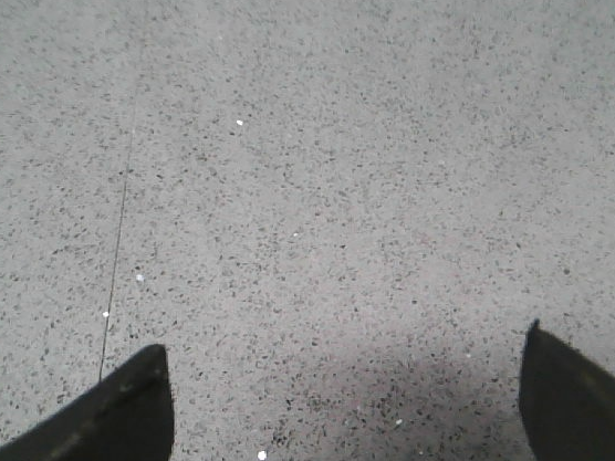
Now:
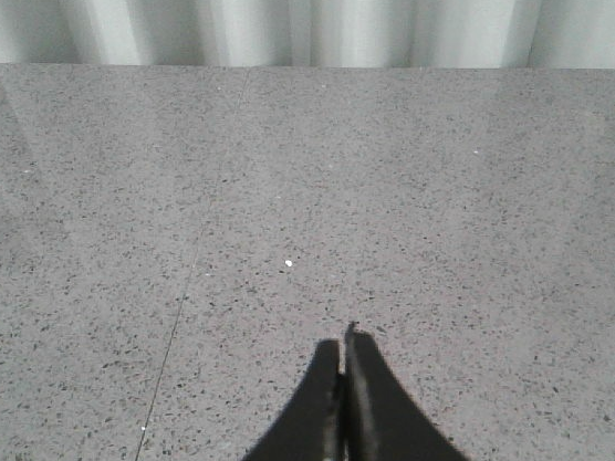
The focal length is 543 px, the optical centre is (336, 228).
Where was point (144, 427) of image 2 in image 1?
[106, 313]
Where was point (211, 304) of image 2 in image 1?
[160, 176]
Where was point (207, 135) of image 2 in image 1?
out of view
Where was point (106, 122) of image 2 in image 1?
out of view
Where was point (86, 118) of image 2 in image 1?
out of view
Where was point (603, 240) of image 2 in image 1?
[582, 73]
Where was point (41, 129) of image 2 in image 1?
out of view
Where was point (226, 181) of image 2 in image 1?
[159, 21]
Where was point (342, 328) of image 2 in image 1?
[302, 195]
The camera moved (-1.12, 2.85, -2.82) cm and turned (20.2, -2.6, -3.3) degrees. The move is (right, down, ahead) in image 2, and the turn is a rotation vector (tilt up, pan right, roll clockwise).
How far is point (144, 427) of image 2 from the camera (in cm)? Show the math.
In image 1: (106, 313)
Lens distortion: small
Without the rotation = (106, 313) rotated by (-20.2, 2.6, 3.3) degrees = (98, 511)
Parallax in y = 511 − 427 = 84 px
Pixels from centre = 511 − 228 = 283 px
Depth = (focal length × move down − pixels from centre × move ahead) / parallax = (543 × 2.85 − 283 × (-2.82)) / 84 = (1547.55 − (-798.06)) / 84 = 2345.61 / 84 = 27.9 cm
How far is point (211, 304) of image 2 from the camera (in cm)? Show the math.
In image 1: (160, 176)
Lens distortion: small
Without the rotation = (160, 176) rotated by (-20.2, 2.6, 3.3) degrees = (181, 360)
Parallax in y = 360 − 304 = 56 px
Pixels from centre = 360 − 228 = 132 px
Depth = (focal length × move down − pixels from centre × move ahead) / parallax = (543 × 2.85 − 132 × (-2.82)) / 56 = (1547.55 − (-372.24)) / 56 = 1919.79 / 56 = 34.3 cm
